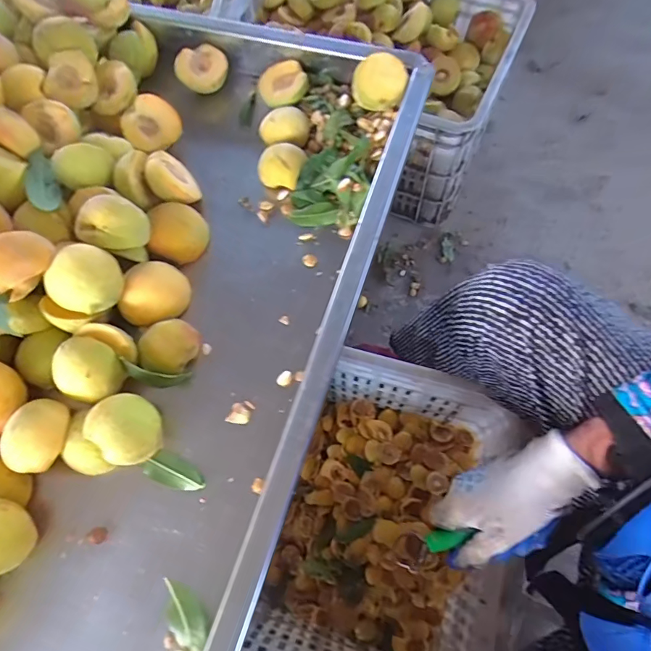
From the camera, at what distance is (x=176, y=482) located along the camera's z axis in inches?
14.65

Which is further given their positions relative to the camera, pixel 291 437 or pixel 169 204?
pixel 169 204

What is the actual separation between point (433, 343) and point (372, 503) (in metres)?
0.249

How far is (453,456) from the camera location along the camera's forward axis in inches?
25.01

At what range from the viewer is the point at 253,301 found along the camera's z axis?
43.1 cm

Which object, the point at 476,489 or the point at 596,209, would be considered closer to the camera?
the point at 476,489

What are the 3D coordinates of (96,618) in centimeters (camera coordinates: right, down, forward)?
(-17.9, 22.9, 34.1)

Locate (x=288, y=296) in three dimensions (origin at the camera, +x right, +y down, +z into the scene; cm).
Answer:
(-3.7, -2.9, 43.5)

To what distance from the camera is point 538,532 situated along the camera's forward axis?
1.163ft

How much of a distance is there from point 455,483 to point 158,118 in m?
0.497

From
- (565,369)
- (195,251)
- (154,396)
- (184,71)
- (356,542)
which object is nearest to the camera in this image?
(565,369)

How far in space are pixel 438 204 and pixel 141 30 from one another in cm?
59.5

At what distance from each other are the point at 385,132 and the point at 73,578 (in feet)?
1.669

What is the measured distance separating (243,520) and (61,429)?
0.169 m

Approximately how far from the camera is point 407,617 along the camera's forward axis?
0.594 metres

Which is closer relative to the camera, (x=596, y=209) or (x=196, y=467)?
(x=196, y=467)

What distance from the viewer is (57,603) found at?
0.348 meters

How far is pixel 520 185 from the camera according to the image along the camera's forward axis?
3.413ft

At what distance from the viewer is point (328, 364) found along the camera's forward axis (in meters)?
0.357

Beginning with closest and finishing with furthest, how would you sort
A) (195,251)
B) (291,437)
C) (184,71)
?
(291,437) → (195,251) → (184,71)

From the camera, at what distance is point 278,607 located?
2.169 ft

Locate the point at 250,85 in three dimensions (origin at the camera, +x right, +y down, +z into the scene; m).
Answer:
(-0.097, -0.311, 0.563)

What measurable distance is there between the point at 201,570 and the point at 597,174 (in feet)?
3.888
